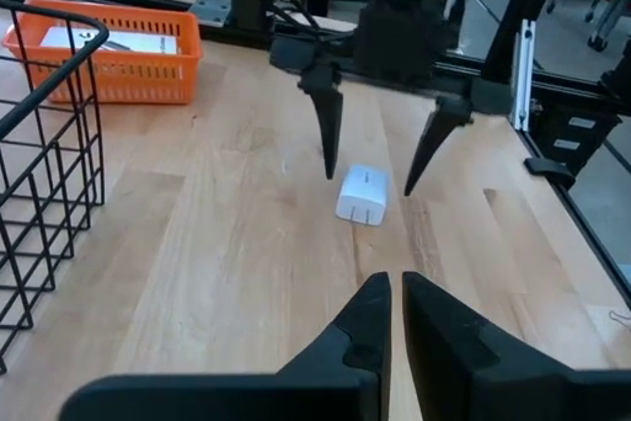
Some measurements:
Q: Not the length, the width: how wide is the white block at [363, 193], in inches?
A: 1.5 in
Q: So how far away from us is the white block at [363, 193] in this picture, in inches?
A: 12.6 in
